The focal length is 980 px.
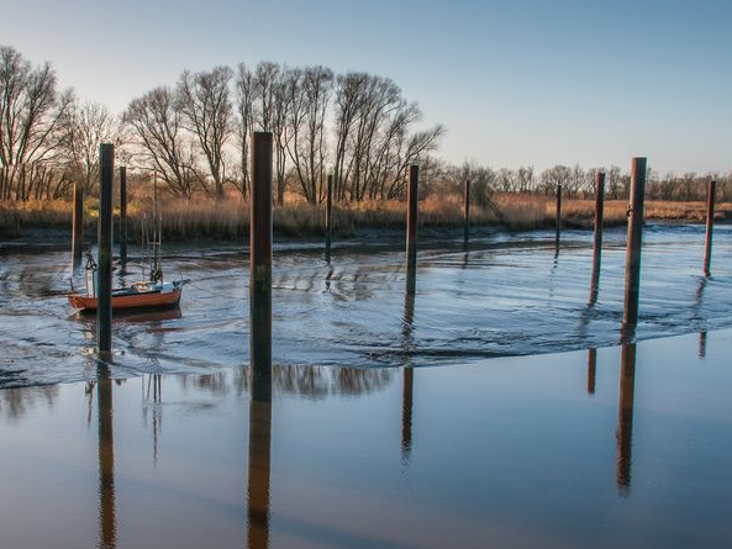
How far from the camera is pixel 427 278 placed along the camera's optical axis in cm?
2820

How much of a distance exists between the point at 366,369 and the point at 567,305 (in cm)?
958

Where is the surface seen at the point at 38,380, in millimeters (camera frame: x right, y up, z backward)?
(-4082, -1320, -11953)

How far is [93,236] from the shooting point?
1543 inches

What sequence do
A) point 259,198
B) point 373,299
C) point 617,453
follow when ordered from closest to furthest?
point 617,453 < point 259,198 < point 373,299

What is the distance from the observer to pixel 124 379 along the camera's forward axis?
39.7 feet

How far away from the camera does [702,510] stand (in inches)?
285

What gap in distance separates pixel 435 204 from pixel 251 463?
44.6 m

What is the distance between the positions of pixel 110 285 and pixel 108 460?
5.93 m

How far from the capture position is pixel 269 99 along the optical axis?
56.3 metres

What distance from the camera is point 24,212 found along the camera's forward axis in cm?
4016

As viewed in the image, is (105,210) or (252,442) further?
(105,210)

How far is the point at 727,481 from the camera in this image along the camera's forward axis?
8012mm

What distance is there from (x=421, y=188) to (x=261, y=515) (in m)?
53.3

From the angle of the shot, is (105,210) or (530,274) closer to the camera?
(105,210)

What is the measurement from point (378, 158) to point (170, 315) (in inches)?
1630

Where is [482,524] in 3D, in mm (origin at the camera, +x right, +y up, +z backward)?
(805, -1739, -6770)

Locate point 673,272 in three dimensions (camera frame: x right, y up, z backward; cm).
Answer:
(971, 6, -3172)

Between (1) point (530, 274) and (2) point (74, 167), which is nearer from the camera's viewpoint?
(1) point (530, 274)

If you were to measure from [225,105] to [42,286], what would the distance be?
32.1 m

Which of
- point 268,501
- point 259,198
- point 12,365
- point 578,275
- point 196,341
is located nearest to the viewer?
point 268,501

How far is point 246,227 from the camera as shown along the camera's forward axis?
137ft

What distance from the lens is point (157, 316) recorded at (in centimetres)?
1913
